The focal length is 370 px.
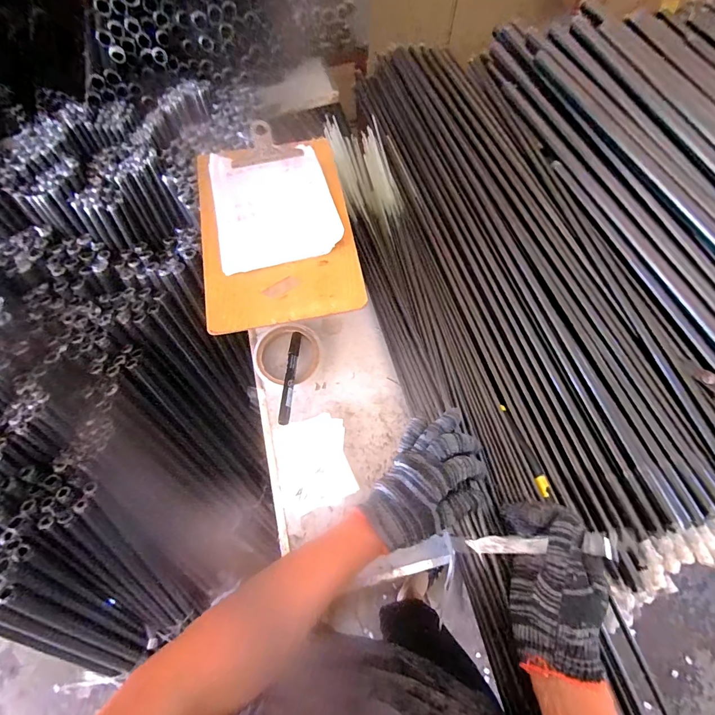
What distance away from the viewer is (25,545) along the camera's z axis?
0.493 m

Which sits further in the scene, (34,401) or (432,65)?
(432,65)

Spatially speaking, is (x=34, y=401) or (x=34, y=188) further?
(x=34, y=188)

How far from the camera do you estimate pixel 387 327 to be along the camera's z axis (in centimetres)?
50.2

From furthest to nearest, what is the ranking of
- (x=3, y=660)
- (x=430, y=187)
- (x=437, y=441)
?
(x=3, y=660) > (x=430, y=187) > (x=437, y=441)

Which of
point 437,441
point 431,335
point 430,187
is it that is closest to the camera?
point 437,441

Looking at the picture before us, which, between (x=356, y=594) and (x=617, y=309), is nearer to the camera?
(x=617, y=309)

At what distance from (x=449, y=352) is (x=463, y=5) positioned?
1653 mm

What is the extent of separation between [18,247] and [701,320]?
1.092 m

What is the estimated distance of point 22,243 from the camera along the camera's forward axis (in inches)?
25.80

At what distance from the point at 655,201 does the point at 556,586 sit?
0.561 metres

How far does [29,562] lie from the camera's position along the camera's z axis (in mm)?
481

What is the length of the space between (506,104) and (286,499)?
0.753 metres

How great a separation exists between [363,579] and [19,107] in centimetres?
99.5

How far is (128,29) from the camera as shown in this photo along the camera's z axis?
613 millimetres

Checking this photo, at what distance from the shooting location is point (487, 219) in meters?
0.586

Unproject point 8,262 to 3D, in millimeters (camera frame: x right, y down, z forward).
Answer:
(-614, -168, 644)

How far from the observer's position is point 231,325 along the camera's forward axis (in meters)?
0.432

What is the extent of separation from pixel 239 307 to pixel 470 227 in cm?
38.4

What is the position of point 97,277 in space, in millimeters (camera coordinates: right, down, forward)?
(-469, -144, 658)

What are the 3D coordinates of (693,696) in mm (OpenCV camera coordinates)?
(960, 968, 1044)

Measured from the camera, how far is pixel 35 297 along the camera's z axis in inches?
25.51

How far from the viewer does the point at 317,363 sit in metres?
0.525
